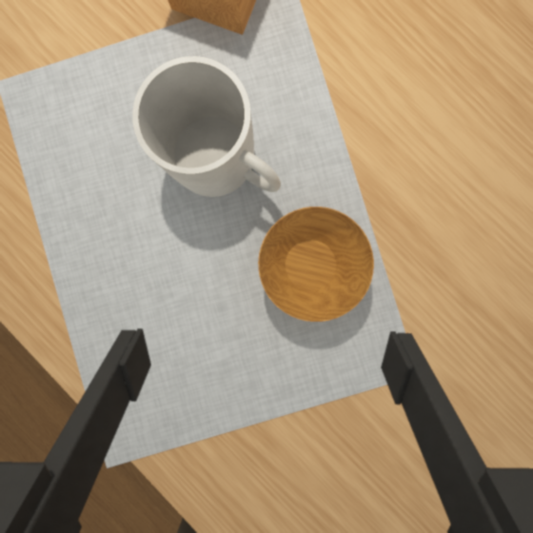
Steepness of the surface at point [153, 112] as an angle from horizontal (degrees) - 89 degrees
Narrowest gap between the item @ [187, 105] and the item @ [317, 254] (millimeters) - 23 millimetres
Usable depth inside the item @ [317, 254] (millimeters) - 42 millimetres
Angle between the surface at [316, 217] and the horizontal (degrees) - 62 degrees
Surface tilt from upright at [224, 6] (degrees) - 0 degrees
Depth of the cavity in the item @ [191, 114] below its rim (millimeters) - 82 millimetres
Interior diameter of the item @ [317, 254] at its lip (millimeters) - 101 millimetres
